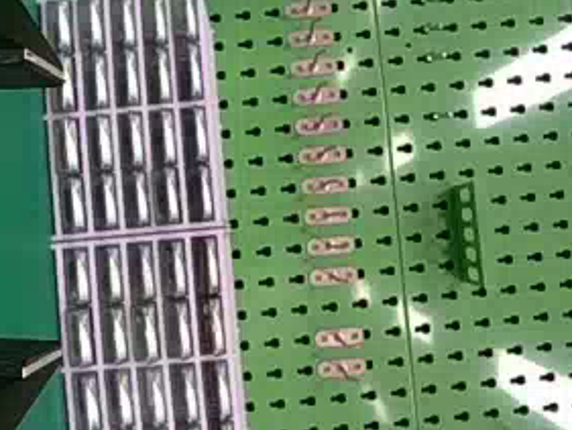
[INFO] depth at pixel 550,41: 30.1 in
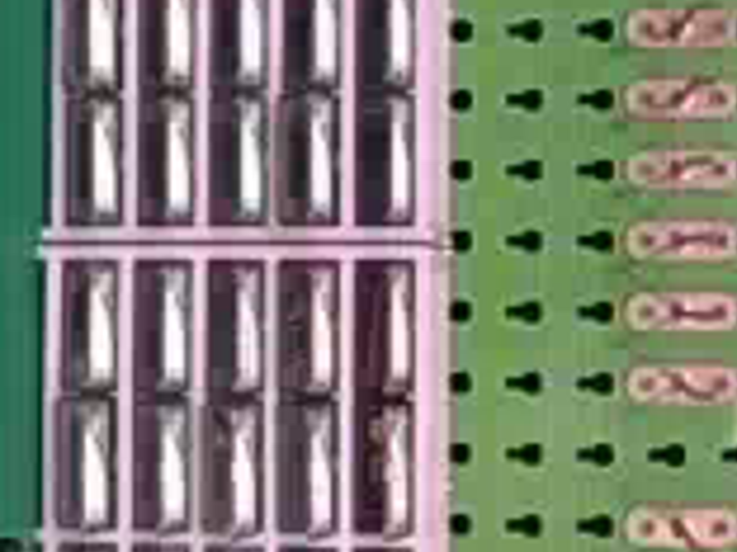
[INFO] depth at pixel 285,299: 23.0 in
